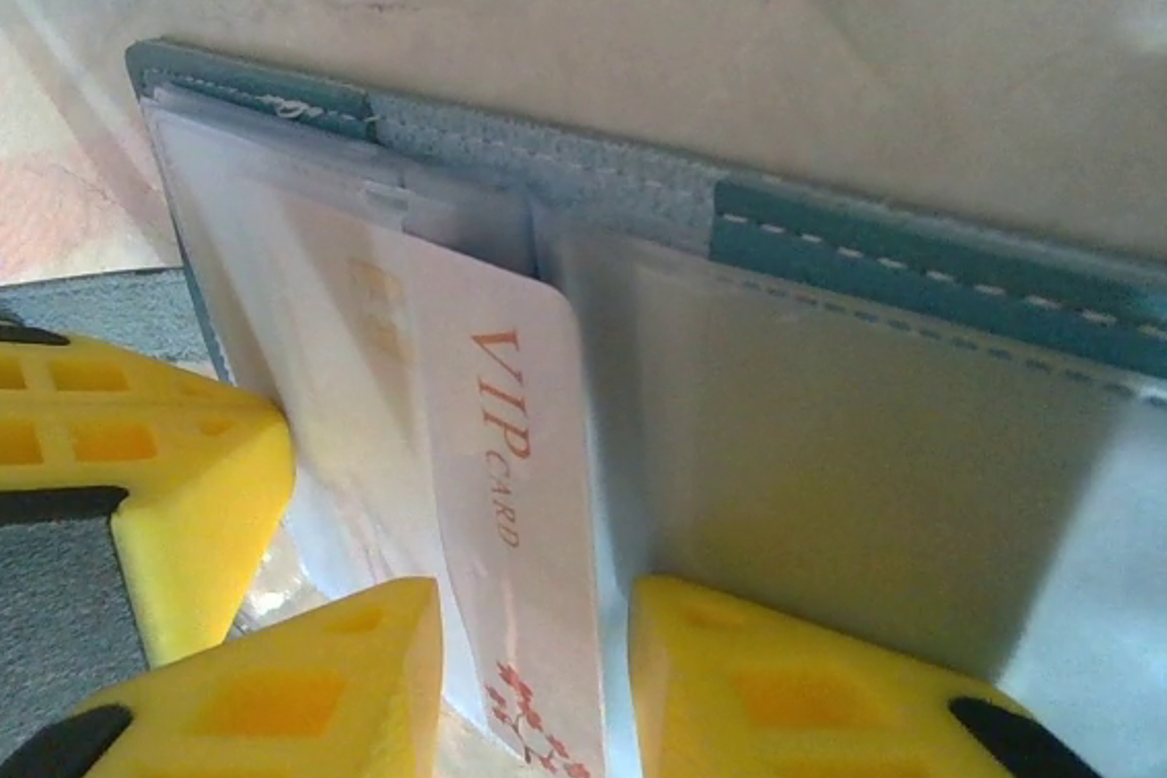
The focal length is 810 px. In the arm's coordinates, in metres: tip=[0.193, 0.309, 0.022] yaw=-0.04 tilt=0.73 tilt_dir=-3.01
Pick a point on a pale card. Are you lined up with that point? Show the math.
Pale card: pixel (513, 457)
Where the gripper would land, going straight down: (548, 604)
Gap right in the picture ≈ -0.006 m
Gap up in the picture ≈ 0.020 m
Picture right, in the arm's axes = (cos(yaw), sin(yaw)) = (cos(-0.04), sin(-0.04)) = (0.999, -0.040)
Picture up, in the arm's axes = (-sin(yaw), cos(yaw)) = (0.040, 0.999)
Move = gap right × picture right + gap up × picture up = -0.006 × (0.999, -0.040) + 0.020 × (0.040, 0.999) = (-0.005, 0.020) m
New position = tip + move = (0.193, 0.309) + (-0.005, 0.020) = (0.188, 0.329) m
Length of the move = √((-0.005)² + 0.020²) = 0.021 m
Lined up (within 0.02 m)? 0.021 ≥ 0.02, so no
